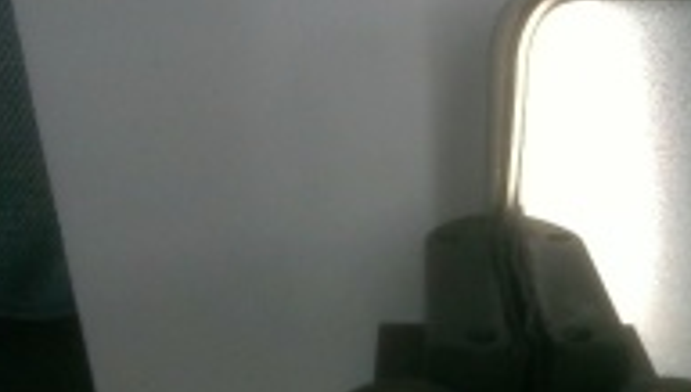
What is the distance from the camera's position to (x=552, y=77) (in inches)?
4.37

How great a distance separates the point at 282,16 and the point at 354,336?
0.048m

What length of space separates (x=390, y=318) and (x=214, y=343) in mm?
26

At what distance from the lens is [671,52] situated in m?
0.111

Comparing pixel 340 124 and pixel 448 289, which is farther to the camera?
pixel 340 124

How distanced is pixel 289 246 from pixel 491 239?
1.30 inches

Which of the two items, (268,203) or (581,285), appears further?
(268,203)

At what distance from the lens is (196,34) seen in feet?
0.364

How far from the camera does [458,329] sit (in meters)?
0.075

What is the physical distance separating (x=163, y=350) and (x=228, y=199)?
2.5 cm

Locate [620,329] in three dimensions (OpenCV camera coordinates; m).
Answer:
(0.027, 0.013, 0.074)

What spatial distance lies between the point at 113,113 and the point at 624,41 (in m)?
0.073

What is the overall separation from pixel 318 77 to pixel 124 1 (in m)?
0.028

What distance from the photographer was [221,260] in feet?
0.381

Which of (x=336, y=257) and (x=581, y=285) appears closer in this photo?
(x=581, y=285)

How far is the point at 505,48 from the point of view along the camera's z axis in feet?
0.361

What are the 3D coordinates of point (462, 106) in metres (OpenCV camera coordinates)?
(0.017, -0.013, 0.113)

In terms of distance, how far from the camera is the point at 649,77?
0.365 ft

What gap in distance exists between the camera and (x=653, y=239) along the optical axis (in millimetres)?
116

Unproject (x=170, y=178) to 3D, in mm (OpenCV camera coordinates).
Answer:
(-24, -2, 114)

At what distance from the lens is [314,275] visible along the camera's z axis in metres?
0.117
